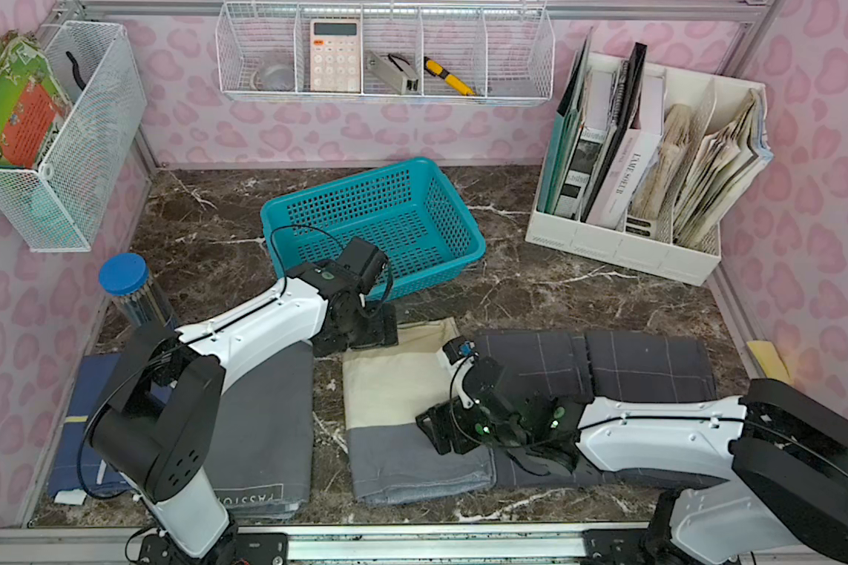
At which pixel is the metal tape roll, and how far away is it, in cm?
(277, 79), 98.2 cm
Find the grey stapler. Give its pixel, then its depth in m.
(398, 77), 0.913 m
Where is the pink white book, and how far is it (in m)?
(616, 196), 1.010 m
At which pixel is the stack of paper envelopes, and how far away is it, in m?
(716, 171), 0.940 m
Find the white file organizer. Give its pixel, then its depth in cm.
(646, 164), 94.8 cm
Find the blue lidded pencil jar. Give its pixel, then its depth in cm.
(125, 278), 80.8 cm
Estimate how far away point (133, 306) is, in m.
0.838
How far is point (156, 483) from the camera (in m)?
0.451
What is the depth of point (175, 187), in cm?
120.3
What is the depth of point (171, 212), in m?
1.160
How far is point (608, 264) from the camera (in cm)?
105.6
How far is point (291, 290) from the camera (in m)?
0.625
